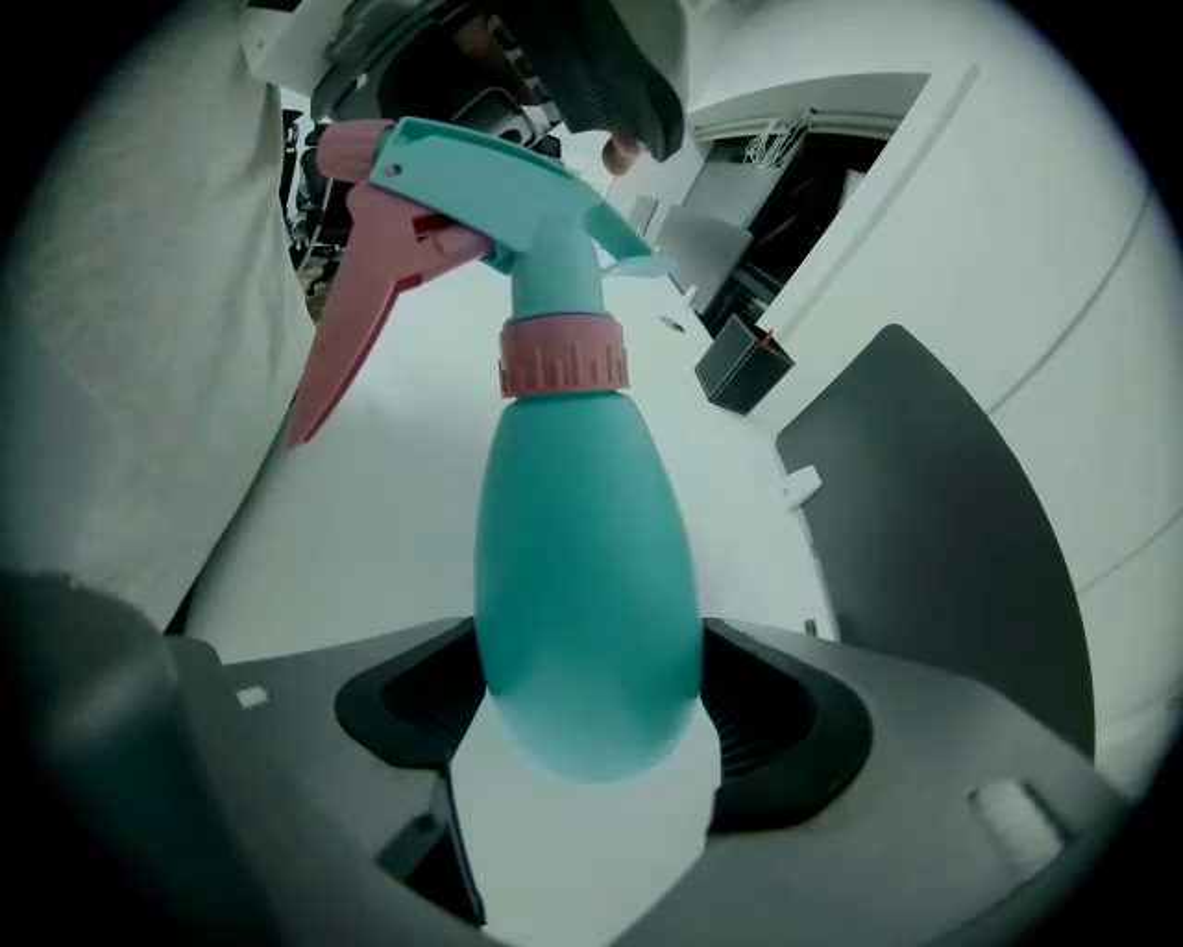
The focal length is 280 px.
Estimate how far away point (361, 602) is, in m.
0.138
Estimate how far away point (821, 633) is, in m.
0.229
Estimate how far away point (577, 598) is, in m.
0.069
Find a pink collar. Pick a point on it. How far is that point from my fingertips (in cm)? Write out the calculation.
Where the fingertips would meet: pixel (575, 602), depth ≈ 10.7 cm
Pink collar: pixel (561, 356), depth ≈ 6.7 cm
Ahead = object depth − fingertip depth = 6.7 − 10.7 = -4.0 cm
Right of the fingertips ≈ -0.1 cm
Down from the fingertips ≈ -8.2 cm
Straight-line distance = √(ahead² + right² + down²) = √((-4.0)² + (-0.1)² + (-8.2)²) = 9.1 cm
